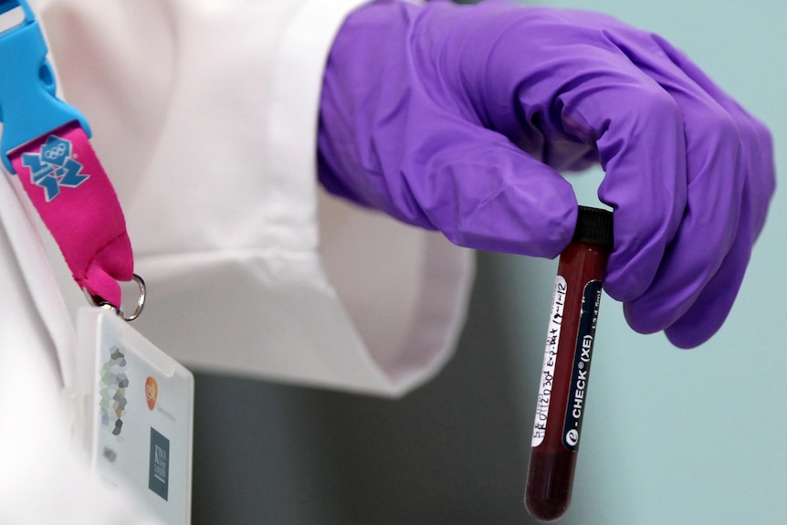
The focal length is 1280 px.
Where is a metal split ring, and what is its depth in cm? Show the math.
Pixel: (117, 309)
Edges: (90, 304), (144, 298)
Span in the image = √((144 − 90)² + (304 − 298)²) = 54 px
Actual span ≈ 2.2 cm
Distance = focal length × actual span / span in the image = 1280 × 2.2 / 54 = 52.1 cm
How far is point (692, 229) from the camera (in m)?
0.54
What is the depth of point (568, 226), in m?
0.51
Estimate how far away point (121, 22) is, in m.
0.67
